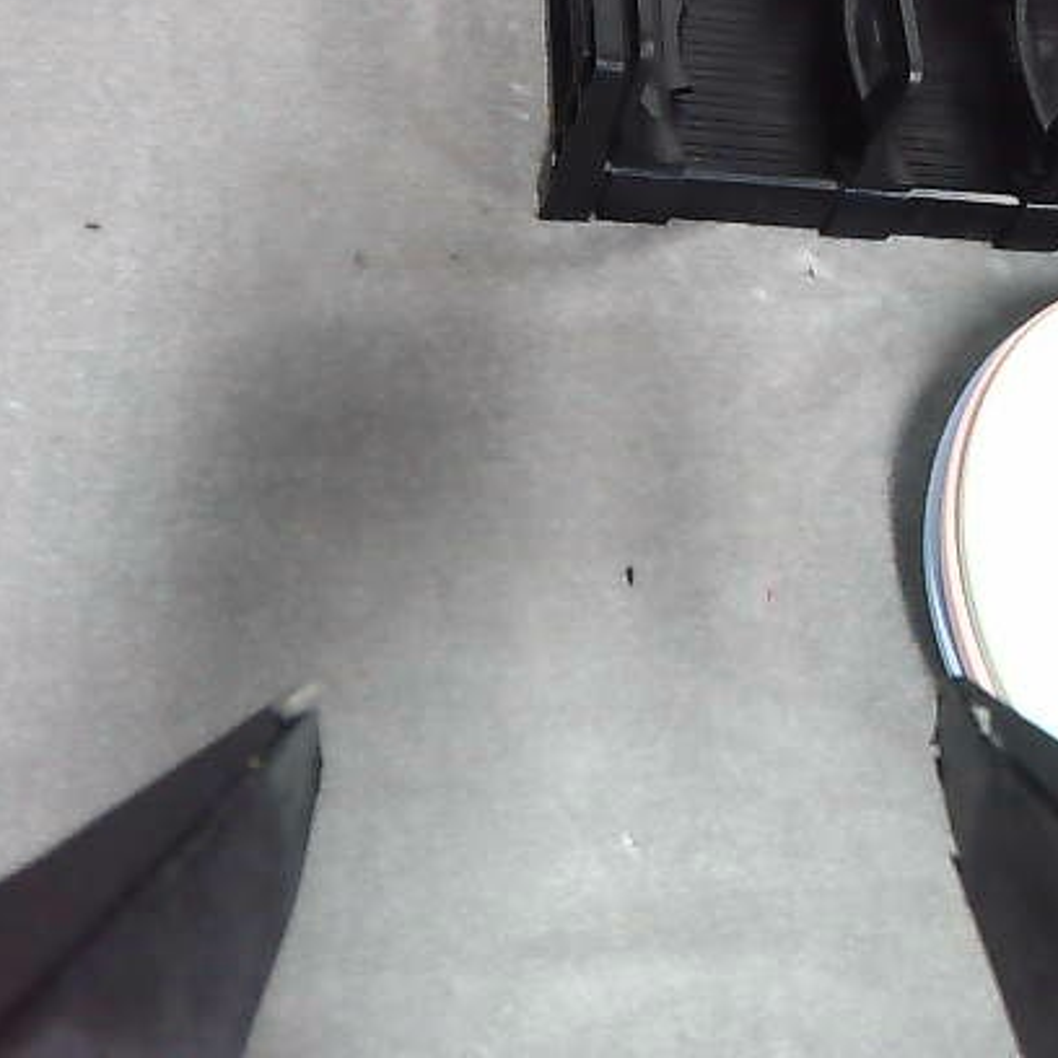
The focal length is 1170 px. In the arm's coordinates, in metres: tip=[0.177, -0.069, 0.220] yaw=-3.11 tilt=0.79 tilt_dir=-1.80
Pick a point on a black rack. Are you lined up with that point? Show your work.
Black rack: at (846, 73)
Going straight down, the gripper lands at: (442, 851)
Error right in the picture ≈ 0.116 m
Error up in the picture ≈ 0.240 m
Picture right, in the arm's axes = (cos(yaw), sin(yaw)) = (cos(-3.11), sin(-3.11)) = (-1.000, -0.032)
Picture up, in the arm's axes = (-sin(yaw), cos(yaw)) = (0.032, -1.000)
Move = error right * picture right + error up * picture up = 0.116 * (-1.000, -0.032) + 0.240 * (0.032, -1.000) = (-0.108, -0.244) m
Goal = tip + move = (0.177, -0.069) + (-0.108, -0.244) = (0.069, -0.313) m
Length of the move = sqrt((-0.108)^2 + (-0.244)^2) = 0.267 m
Lined up (within 0.02 m)? 0.267 >= 0.02, so no
